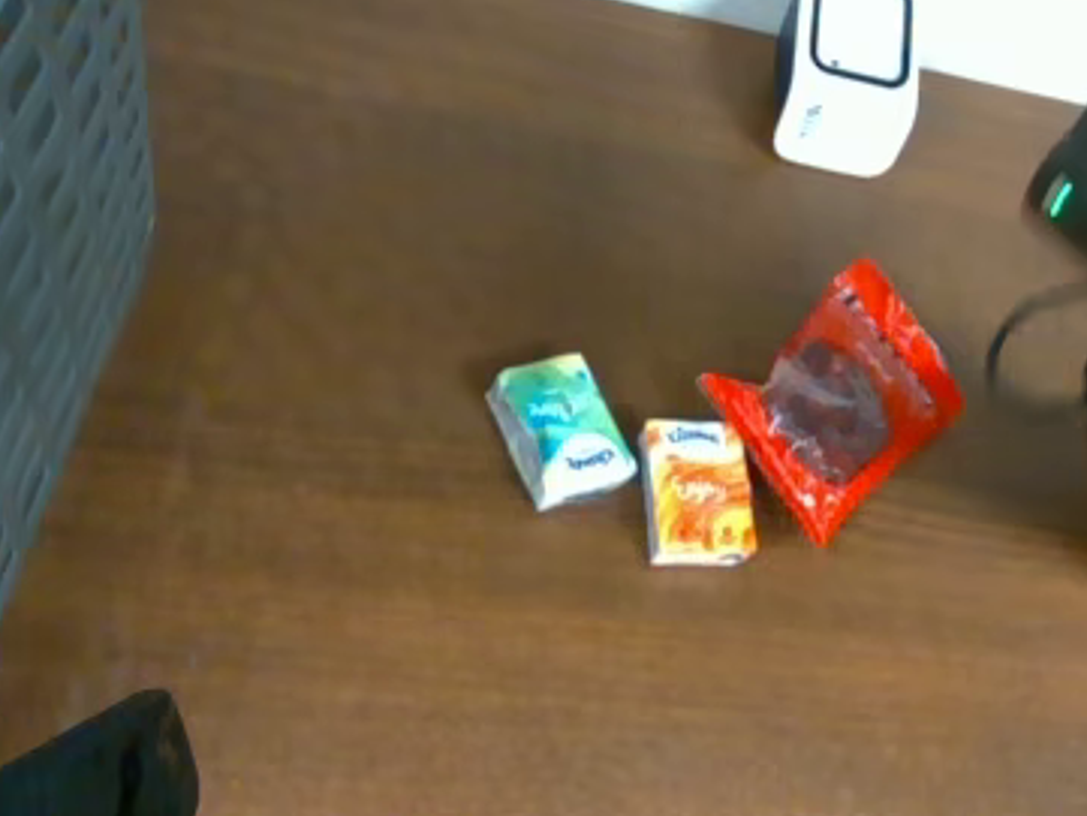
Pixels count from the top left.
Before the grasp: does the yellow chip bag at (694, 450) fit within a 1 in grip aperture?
no
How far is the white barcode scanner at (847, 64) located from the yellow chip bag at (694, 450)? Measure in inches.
12.0
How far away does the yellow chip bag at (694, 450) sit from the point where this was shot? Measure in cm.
51.1
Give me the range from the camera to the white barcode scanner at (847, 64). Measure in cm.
65.3
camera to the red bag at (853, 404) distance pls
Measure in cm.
55.4
